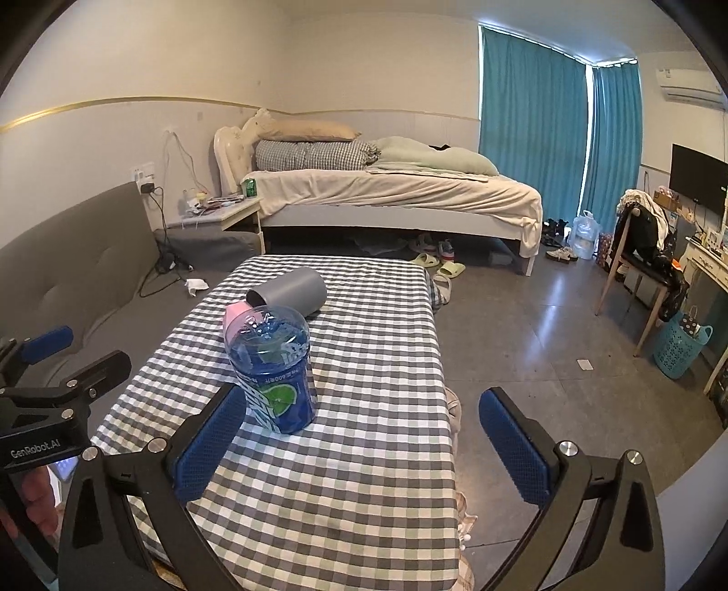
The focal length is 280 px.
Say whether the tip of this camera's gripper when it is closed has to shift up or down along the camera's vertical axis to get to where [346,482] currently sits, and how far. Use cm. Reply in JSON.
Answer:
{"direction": "down", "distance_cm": 11.3}

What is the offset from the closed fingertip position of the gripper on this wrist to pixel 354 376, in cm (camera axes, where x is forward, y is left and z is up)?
(18.5, 1.1, -4.5)

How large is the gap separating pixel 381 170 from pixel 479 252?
0.938 m

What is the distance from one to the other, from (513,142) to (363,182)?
2.285m

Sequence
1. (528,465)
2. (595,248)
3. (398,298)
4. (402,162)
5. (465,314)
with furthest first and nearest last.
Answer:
(595,248) > (402,162) > (465,314) > (398,298) > (528,465)

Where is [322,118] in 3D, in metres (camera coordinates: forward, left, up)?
(2.599, 0.458, 2.090)

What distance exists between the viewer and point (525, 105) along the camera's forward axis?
2218 millimetres

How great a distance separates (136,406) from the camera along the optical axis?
24.2cm

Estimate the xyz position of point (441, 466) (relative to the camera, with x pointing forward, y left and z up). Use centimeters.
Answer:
(21.4, -7.0, -14.3)

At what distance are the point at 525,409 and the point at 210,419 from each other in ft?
3.369

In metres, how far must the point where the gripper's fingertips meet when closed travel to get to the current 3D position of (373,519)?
0.140

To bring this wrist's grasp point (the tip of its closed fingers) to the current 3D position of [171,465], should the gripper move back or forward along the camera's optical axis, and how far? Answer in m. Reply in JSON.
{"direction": "back", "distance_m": 0.075}

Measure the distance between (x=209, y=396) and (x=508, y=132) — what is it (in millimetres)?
3540

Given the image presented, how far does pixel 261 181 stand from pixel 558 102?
3.475m

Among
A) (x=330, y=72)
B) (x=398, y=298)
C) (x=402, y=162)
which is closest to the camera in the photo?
(x=398, y=298)

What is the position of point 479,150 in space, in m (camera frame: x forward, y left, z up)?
(2.623, -1.309, 1.759)

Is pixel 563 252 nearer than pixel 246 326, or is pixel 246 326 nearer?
pixel 246 326

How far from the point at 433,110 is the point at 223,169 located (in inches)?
90.36

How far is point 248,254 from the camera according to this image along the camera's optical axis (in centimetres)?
100.1

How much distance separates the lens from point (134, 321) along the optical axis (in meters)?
0.718

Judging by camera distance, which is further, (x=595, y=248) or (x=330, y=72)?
(x=330, y=72)

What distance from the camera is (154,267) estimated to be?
0.972 m

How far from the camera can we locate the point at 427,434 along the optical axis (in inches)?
9.64

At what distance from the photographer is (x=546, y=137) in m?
2.369

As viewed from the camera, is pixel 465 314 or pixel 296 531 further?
pixel 465 314

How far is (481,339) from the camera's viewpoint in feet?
3.838

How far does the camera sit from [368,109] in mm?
2520
